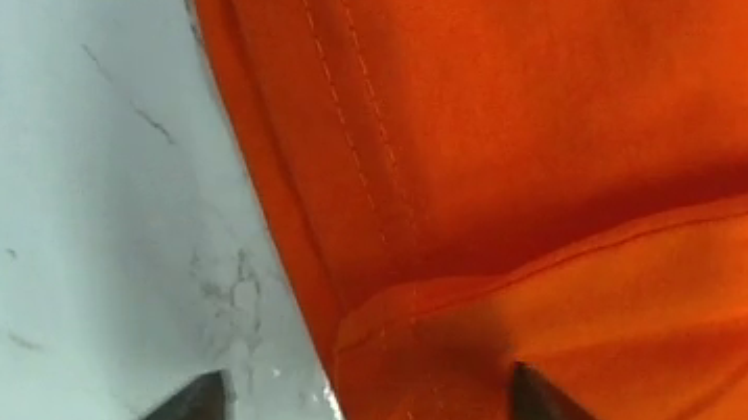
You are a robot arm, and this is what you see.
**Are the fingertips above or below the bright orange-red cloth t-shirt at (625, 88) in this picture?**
Below.

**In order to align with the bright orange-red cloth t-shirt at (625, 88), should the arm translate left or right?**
Right.

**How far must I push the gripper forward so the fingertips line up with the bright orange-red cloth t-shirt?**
About 31 millimeters.

